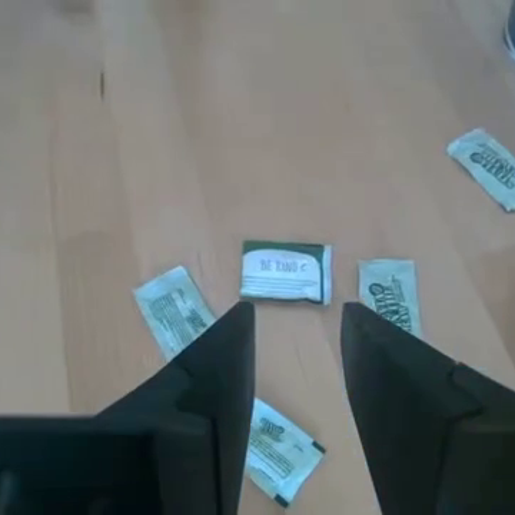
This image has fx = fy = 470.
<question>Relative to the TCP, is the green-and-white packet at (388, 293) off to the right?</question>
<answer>Yes</answer>
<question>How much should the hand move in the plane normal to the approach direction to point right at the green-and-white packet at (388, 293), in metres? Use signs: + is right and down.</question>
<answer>(0.069, 0.059)</answer>
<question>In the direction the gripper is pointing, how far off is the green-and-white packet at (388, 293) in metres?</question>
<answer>0.146</answer>
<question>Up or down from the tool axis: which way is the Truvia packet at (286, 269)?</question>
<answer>down</answer>
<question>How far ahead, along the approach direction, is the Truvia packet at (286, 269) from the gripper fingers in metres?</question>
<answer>0.155</answer>
